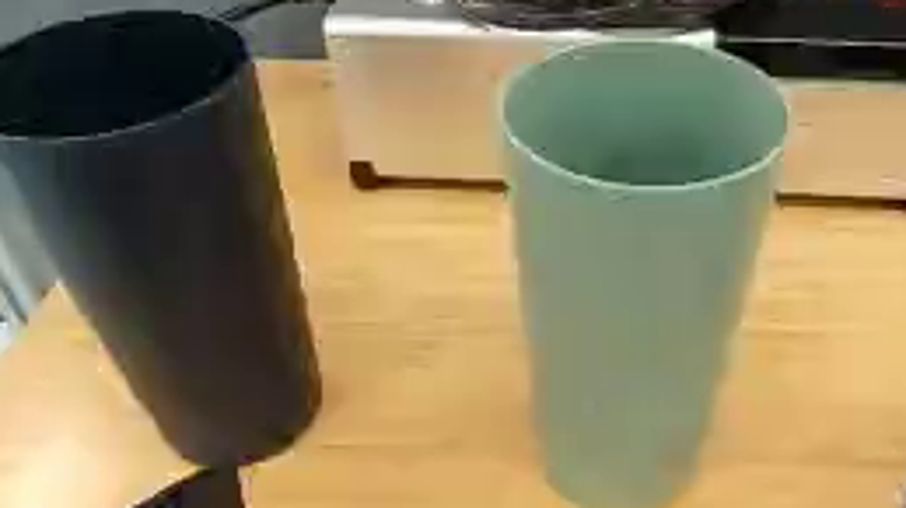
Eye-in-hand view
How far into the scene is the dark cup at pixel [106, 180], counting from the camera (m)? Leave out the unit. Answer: 0.25
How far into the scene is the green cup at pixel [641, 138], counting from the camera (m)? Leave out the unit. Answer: 0.31
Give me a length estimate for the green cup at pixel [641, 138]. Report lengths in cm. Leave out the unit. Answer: 17
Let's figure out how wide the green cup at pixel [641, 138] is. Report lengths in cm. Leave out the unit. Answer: 7
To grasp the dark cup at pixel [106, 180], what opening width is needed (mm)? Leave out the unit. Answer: 80
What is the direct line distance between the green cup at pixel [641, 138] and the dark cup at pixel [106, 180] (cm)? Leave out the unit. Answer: 18
